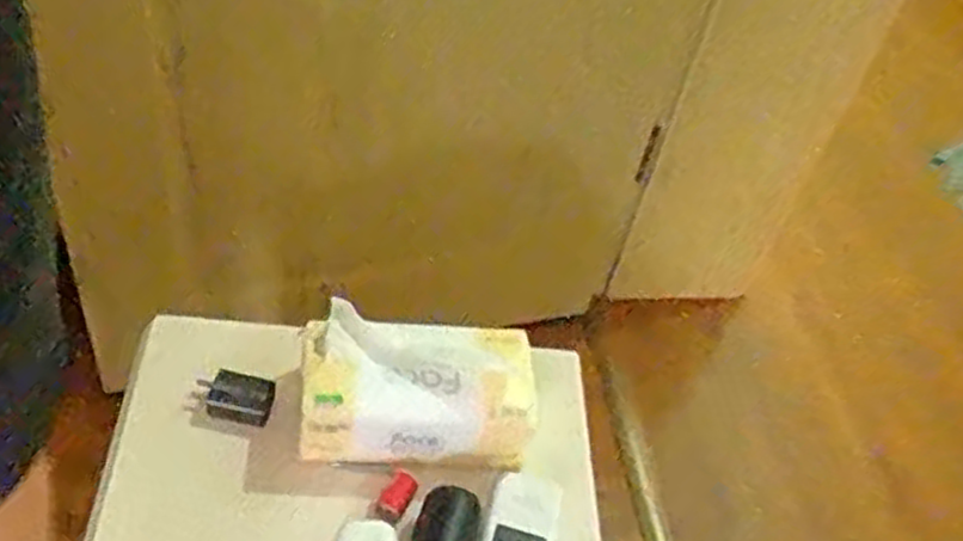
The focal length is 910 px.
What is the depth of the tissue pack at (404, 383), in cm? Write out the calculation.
Endpoints: (301, 383), (535, 383)
Physical size ≈ 17.7 cm
Size in pixels = 535 - 301 = 234 px
Distance = focal length × physical size / size in pixels = 910 × 17.7 / 234 = 68.8 cm
